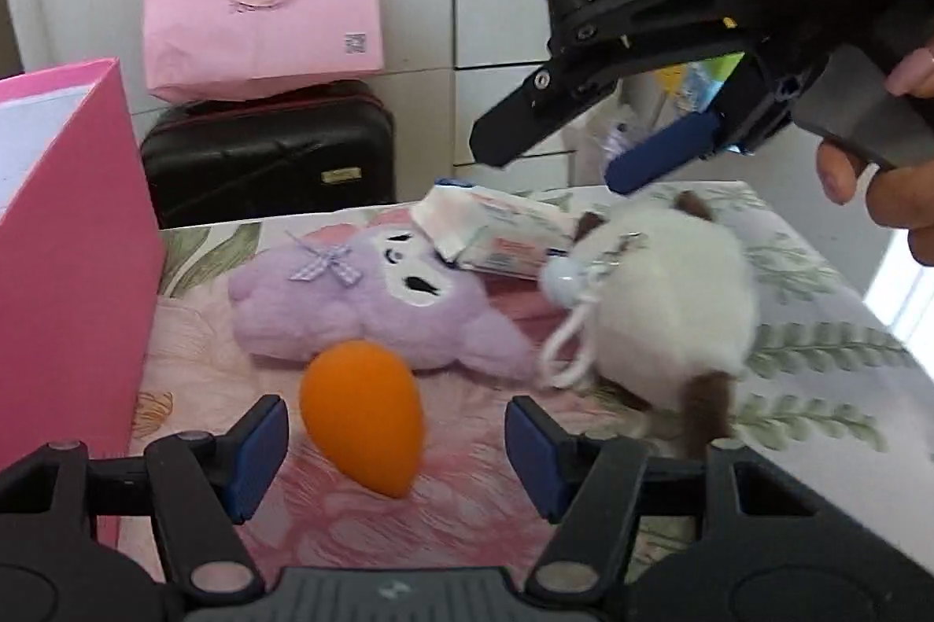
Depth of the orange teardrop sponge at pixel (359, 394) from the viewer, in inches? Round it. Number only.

7

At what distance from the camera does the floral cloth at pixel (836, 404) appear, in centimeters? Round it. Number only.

20

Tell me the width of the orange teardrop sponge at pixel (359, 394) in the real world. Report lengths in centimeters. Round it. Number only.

4

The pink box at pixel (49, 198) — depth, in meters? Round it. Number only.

0.15

